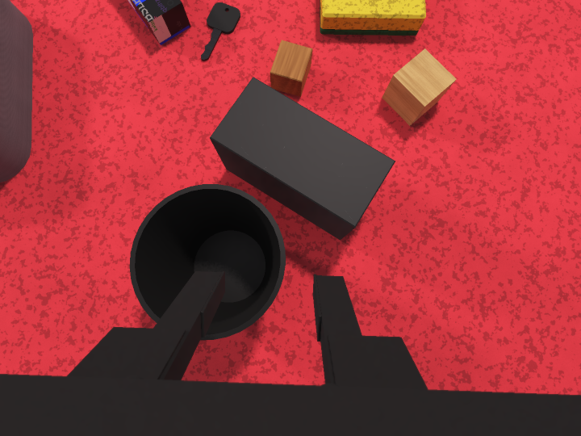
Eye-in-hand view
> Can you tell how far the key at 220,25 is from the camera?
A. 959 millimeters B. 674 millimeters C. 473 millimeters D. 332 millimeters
D
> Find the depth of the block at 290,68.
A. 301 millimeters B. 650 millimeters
A
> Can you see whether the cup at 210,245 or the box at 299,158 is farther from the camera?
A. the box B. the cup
B
